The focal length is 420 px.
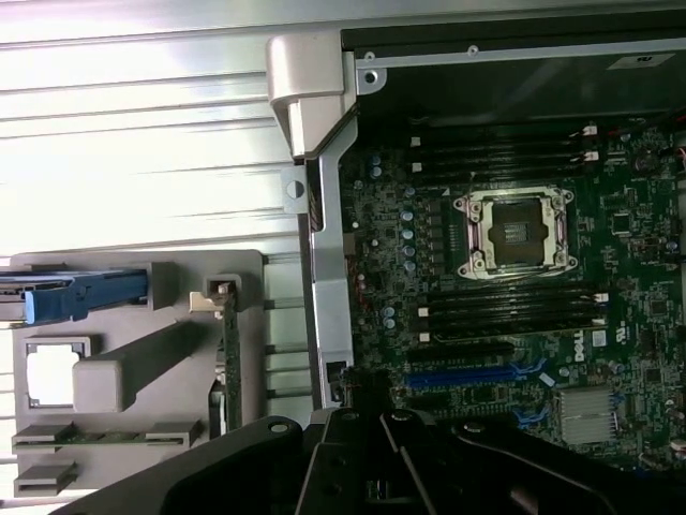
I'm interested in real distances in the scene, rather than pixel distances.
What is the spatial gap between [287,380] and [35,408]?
8.32 inches

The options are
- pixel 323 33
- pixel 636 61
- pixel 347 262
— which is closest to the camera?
pixel 323 33

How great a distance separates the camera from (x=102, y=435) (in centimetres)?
35.7

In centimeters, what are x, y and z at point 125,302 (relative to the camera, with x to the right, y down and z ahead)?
(-15.5, 2.8, 30.0)

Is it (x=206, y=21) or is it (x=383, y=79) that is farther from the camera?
(x=206, y=21)

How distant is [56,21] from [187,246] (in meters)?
0.22

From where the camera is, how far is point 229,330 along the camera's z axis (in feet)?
0.99

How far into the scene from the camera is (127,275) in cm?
29.9

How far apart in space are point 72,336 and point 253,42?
0.30m

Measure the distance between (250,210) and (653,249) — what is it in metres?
0.35

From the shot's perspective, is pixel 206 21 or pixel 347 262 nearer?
pixel 347 262

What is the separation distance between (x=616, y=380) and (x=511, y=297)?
118 mm

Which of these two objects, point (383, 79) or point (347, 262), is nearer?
point (383, 79)

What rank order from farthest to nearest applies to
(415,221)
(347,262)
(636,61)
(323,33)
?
(415,221)
(347,262)
(636,61)
(323,33)

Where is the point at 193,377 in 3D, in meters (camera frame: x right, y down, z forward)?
(-0.129, 0.100, 0.367)

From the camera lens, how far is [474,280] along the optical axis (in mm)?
351

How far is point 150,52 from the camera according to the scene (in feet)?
1.18

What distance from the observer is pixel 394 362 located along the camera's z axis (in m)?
0.35

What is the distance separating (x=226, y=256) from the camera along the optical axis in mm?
364

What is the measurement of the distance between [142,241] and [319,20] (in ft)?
0.80

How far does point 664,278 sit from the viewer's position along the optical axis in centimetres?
35.6

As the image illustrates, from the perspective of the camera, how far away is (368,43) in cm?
19.8

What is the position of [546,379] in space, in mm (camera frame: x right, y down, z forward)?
(173, 99, 356)
